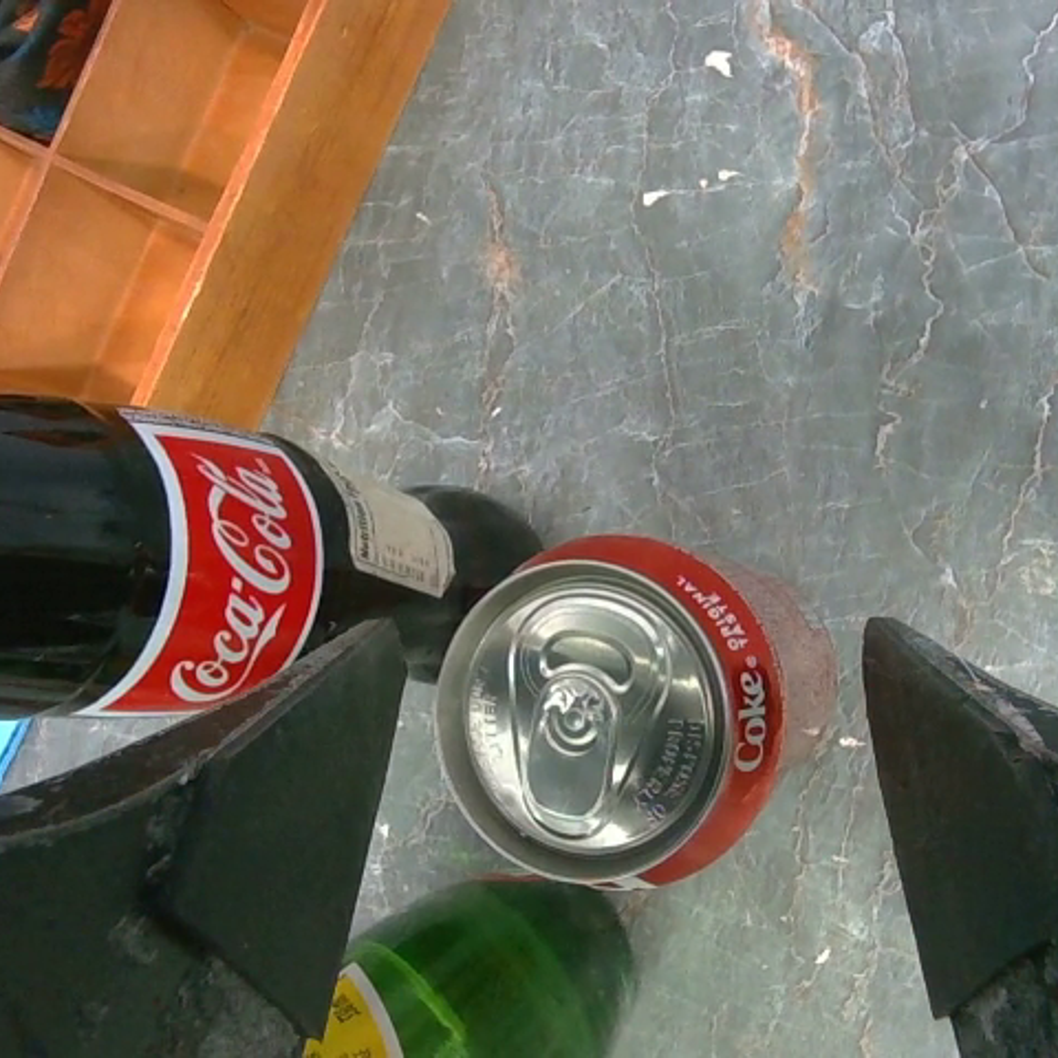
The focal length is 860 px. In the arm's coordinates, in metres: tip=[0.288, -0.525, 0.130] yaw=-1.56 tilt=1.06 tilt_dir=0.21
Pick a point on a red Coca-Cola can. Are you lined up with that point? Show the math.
Red Coca-Cola can: at (631, 693)
Spot straight below the gripper: (627, 638)
Offset right in the image ≈ 0.002 m
Offset up in the image ≈ -0.009 m
Image right, in the arm's axes = (cos(yaw), sin(yaw)) = (cos(-1.56), sin(-1.56)) = (0.011, -1.000)
Image up, in the arm's axes = (-sin(yaw), cos(yaw)) = (1.000, 0.011)
Move = offset right × image right + offset up × image up = 0.002 × (0.011, -1.000) + (-0.009) × (1.000, 0.011) = (-0.009, -0.002) m
Goal = tip + move = (0.288, -0.525) + (-0.009, -0.002) = (0.279, -0.527) m
Distance to move = √((-0.009)² + (-0.002)²) = 0.009 m
Lined up (within 0.02 m)? 0.009 < 0.02, so yes
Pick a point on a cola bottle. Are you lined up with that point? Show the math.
Cola bottle: at (131, 560)
Spot straight below the gripper: (627, 638)
Offset right in the image ≈ -0.070 m
Offset up in the image ≈ 0.012 m
Image right, in the arm's axes = (cos(yaw), sin(yaw)) = (cos(-1.56), sin(-1.56)) = (0.011, -1.000)
Image up, in the arm's axes = (-sin(yaw), cos(yaw)) = (1.000, 0.011)
Move = offset right × image right + offset up × image up = -0.070 × (0.011, -1.000) + 0.012 × (1.000, 0.011) = (0.011, 0.070) m
Goal = tip + move = (0.288, -0.525) + (0.011, 0.070) = (0.299, -0.455) m
Distance to move = √(0.011² + 0.070²) = 0.071 m
Lined up (within 0.02 m)? 0.071 ≥ 0.02, so no
